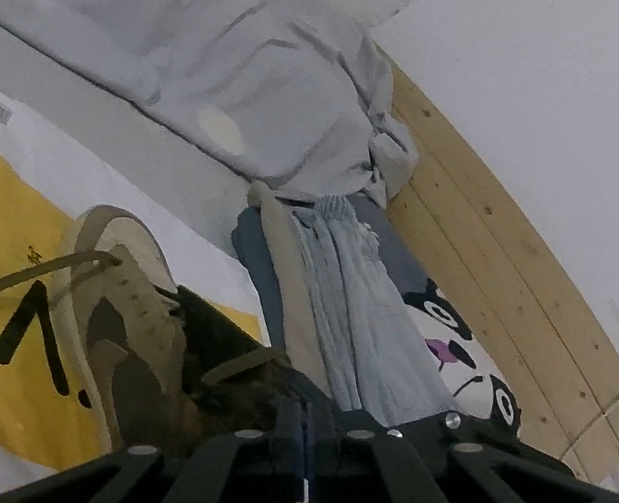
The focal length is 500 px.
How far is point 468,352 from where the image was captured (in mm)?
830

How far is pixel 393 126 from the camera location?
1193mm

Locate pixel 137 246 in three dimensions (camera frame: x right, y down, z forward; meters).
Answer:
(-0.120, -0.005, 0.334)

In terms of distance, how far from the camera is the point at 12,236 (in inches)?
10.88

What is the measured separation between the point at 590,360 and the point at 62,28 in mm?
1185

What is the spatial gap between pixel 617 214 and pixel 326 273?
0.945 m

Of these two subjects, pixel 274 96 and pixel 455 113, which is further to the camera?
pixel 455 113

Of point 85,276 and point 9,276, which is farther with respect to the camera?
point 85,276

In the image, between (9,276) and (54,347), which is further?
(54,347)

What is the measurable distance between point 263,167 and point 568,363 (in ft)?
2.613

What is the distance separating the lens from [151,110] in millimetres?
647

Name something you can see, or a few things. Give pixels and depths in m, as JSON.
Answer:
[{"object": "wooden board", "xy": [508, 258], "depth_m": 1.138}]

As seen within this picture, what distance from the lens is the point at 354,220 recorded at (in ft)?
2.085

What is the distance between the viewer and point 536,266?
110.3 centimetres

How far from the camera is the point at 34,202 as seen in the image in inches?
12.30

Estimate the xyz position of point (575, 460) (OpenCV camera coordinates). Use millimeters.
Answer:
(606, 461, 936)

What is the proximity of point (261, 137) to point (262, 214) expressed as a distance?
14.24 inches

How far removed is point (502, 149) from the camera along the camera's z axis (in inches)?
50.57
